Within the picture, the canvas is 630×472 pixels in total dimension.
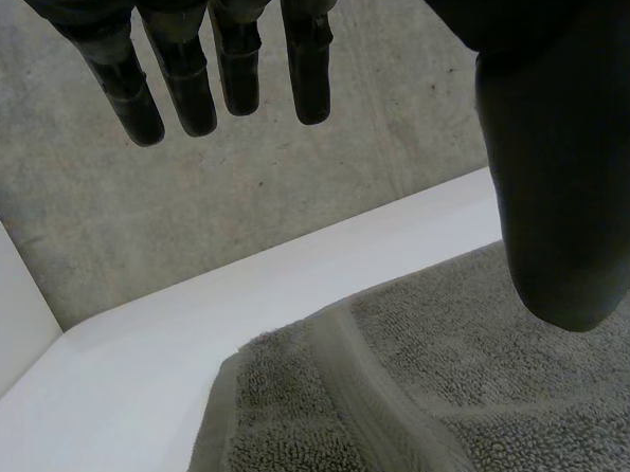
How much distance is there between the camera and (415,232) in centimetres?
53.9

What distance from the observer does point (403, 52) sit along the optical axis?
0.638 meters

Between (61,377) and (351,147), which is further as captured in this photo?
(351,147)

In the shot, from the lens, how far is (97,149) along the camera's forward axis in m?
0.592

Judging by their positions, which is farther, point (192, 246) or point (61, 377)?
point (192, 246)

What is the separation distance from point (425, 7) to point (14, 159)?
0.638 meters

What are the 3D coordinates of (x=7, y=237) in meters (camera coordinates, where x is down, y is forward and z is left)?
(0.002, 0.582, 0.431)

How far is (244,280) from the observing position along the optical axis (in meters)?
0.565

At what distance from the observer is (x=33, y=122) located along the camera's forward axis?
0.571 metres

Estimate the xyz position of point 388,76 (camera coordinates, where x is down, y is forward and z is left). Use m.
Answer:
(-0.247, 0.641, -0.113)

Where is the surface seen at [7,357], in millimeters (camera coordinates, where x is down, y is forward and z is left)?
(143, 487, 361)

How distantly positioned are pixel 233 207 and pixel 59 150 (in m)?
0.253

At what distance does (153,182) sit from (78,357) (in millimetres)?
258

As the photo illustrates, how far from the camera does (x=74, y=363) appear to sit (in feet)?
1.553

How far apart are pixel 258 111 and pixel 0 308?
1.391ft

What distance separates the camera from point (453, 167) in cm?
69.0

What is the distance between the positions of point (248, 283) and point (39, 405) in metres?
0.255

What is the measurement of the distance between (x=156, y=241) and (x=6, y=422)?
29.8 centimetres

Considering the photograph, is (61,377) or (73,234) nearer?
(61,377)

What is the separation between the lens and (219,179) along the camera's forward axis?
2.066 ft

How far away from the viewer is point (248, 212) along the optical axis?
25.47 inches
